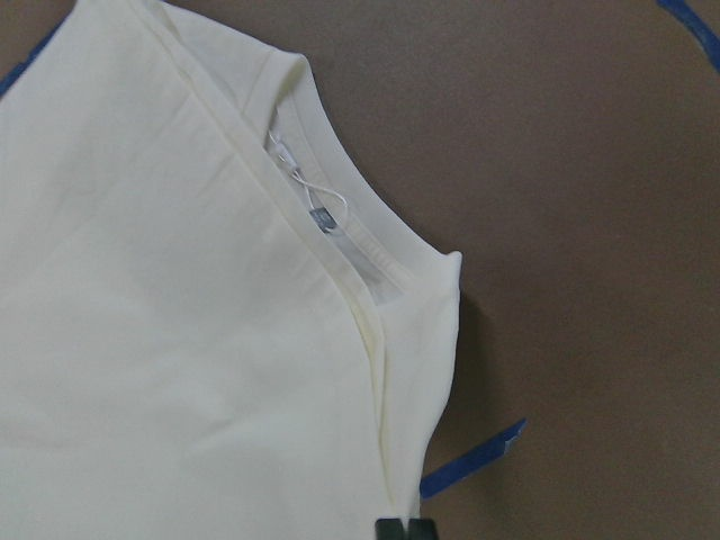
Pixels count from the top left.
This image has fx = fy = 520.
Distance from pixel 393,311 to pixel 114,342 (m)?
My estimate is 0.185 m.
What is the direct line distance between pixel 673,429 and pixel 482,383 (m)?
Estimated: 0.092 m.
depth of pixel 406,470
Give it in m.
Roughly 0.173 m from the viewpoint.
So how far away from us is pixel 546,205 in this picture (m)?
Maybe 0.275 m.
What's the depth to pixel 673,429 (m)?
It's about 0.251 m away.
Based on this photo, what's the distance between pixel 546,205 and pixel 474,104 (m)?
Roughly 0.070 m in a straight line.
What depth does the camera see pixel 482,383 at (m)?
Estimated at 0.278 m.
